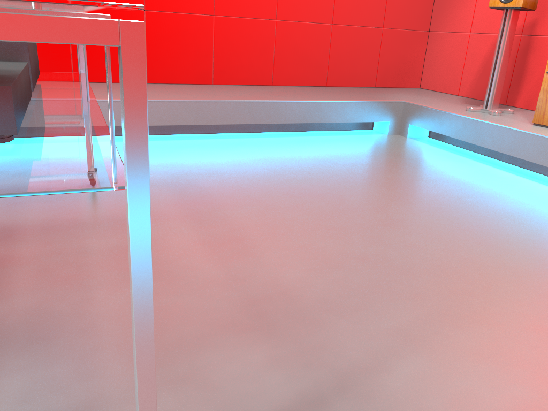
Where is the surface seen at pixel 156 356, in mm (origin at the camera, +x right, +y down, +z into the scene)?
(-254, 325, 1025)

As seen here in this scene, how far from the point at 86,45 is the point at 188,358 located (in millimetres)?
2867

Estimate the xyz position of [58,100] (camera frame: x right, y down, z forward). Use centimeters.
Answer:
(-53, -26, 117)

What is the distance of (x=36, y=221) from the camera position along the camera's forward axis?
165 centimetres

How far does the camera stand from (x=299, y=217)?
1844mm

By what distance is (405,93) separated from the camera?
395 cm

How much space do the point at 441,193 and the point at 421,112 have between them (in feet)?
4.02

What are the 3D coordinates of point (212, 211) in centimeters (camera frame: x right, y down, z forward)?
(-24, 2, 185)

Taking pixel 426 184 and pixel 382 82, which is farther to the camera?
pixel 382 82

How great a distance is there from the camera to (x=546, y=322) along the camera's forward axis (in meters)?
1.24

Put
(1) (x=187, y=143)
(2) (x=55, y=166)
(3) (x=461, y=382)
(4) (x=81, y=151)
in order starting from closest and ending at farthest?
1. (2) (x=55, y=166)
2. (4) (x=81, y=151)
3. (3) (x=461, y=382)
4. (1) (x=187, y=143)

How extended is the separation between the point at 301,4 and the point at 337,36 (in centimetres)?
42

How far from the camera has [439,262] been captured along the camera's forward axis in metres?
1.54

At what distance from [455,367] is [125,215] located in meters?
1.23

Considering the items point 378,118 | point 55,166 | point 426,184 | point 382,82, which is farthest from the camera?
point 382,82

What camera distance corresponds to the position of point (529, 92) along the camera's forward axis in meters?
3.39

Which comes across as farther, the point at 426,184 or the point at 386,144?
the point at 386,144

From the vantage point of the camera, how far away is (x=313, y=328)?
45.5 inches

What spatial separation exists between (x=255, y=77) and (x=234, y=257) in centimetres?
260

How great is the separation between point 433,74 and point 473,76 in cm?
47

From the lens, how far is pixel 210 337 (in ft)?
3.59

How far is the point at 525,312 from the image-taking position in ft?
4.21

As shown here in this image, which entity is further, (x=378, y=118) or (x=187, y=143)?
(x=378, y=118)
